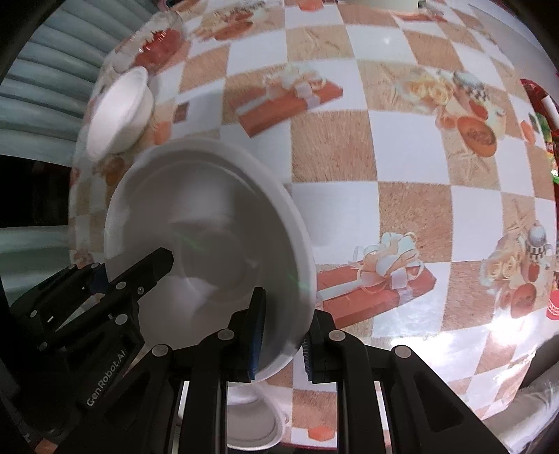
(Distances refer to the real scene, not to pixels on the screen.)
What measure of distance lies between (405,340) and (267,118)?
8.61 inches

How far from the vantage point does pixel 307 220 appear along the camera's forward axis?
0.16 metres

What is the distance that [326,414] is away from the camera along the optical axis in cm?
15.8

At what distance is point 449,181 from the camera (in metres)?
0.13

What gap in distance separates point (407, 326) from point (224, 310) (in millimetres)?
142

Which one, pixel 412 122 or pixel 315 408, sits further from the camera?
pixel 315 408

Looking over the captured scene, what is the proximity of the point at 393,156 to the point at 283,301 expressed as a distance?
130 mm

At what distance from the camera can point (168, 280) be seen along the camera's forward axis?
135 millimetres

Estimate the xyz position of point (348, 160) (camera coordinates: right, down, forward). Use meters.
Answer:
(0.050, -0.058, 0.148)

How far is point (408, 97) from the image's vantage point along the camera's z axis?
0.427ft

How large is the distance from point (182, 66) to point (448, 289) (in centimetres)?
36.7

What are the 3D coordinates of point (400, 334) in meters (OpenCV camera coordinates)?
(0.097, 0.078, 0.142)

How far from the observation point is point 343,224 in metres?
0.15

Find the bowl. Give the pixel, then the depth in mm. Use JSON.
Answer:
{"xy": [209, 244], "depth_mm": 135}

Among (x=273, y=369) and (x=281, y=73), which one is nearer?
(x=273, y=369)

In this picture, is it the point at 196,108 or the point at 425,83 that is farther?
the point at 196,108

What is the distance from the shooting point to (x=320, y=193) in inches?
6.09

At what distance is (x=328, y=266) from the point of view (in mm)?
156
